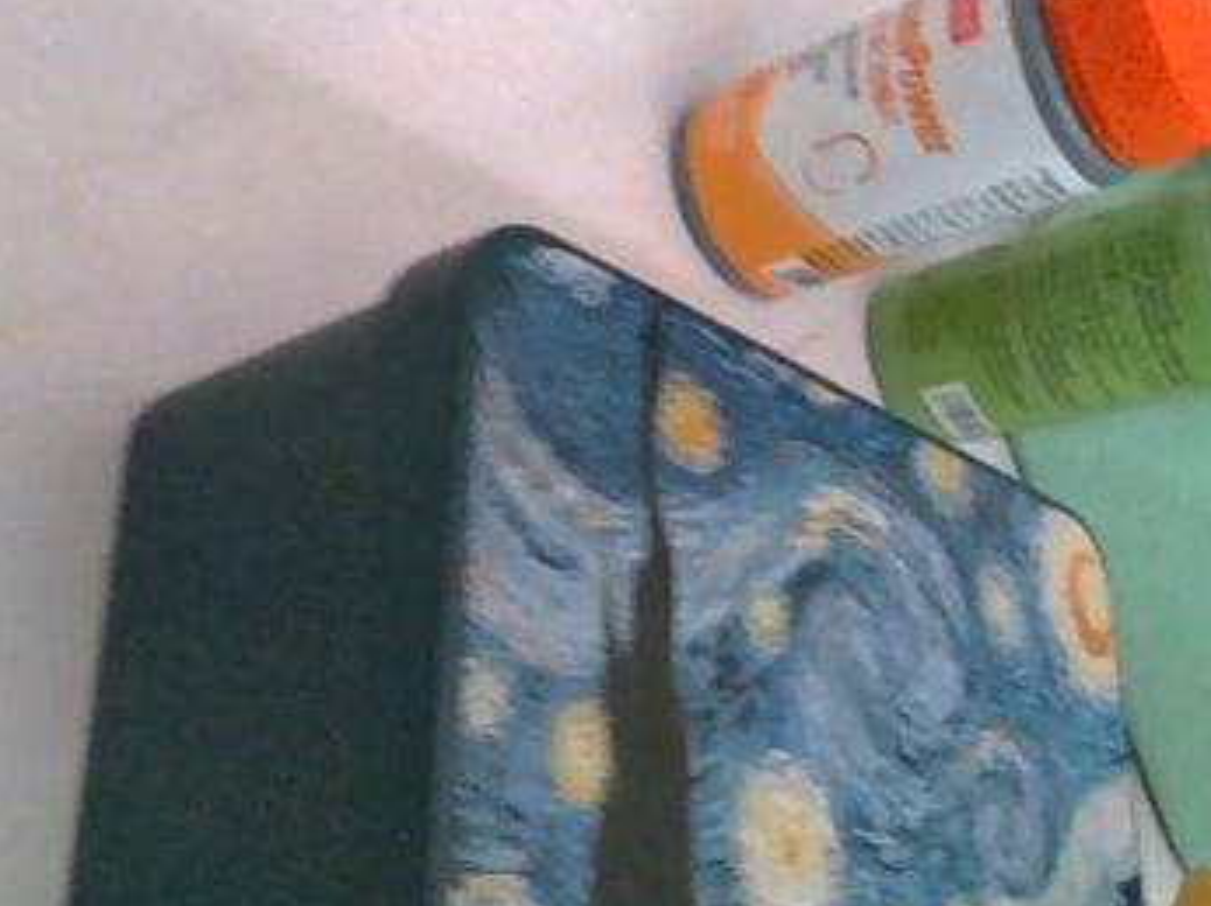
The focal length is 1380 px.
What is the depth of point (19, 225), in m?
0.203
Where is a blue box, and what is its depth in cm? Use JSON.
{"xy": [719, 788], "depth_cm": 14.5}
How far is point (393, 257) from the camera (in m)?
0.255
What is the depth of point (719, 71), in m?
0.349
